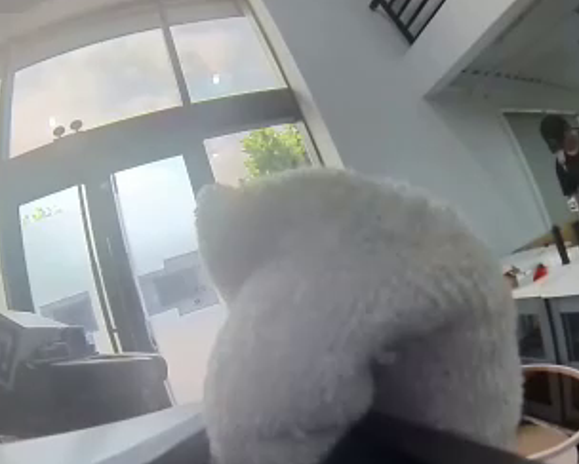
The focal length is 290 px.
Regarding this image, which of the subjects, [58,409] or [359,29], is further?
[359,29]

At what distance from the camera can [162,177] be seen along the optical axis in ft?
7.07

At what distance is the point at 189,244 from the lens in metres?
2.06

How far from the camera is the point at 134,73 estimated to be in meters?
2.31

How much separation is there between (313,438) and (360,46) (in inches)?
129.12

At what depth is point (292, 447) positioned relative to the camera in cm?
6.0

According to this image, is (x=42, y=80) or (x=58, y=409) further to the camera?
(x=42, y=80)

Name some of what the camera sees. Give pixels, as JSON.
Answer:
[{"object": "white cloth", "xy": [345, 316]}]

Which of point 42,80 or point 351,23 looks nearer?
point 42,80

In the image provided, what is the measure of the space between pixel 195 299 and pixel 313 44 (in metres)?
2.48

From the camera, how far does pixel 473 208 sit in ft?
7.94

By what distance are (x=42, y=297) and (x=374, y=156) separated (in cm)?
279.6

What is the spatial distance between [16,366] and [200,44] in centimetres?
320.7

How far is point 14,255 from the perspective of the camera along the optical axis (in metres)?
1.67

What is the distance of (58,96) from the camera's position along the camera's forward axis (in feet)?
6.85

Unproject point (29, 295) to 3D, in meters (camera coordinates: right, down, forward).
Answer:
(-1.942, 0.442, 1.624)

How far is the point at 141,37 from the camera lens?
96.66 inches

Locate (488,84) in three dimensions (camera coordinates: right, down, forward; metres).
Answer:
(2.409, -1.805, 2.997)
